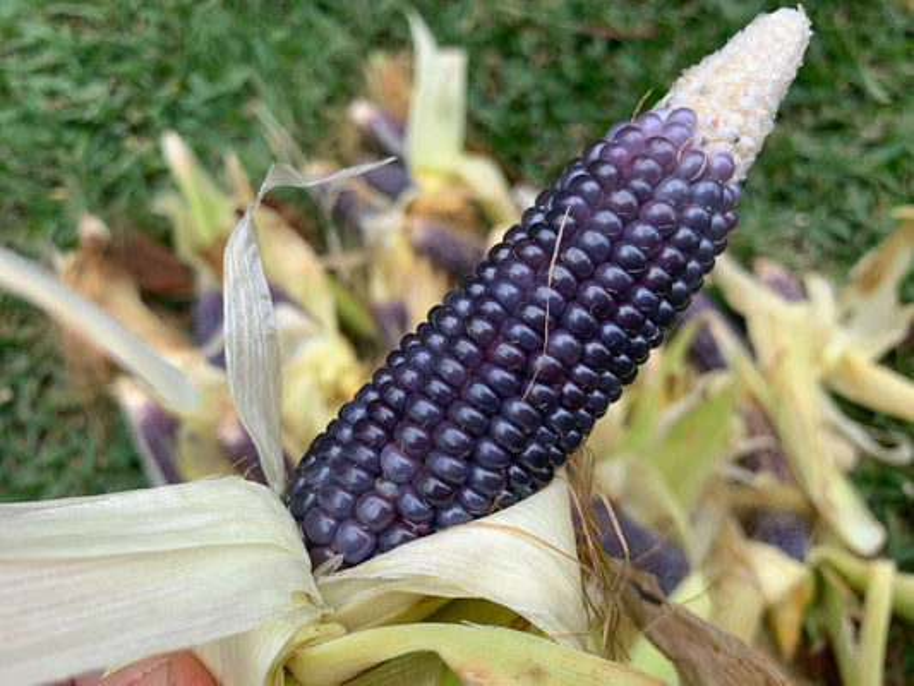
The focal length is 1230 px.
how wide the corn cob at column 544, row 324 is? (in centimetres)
3.8
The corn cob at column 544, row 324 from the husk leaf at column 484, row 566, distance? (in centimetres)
5.0
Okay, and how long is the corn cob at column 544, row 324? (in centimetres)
14.8
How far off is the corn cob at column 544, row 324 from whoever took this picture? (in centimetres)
25.1
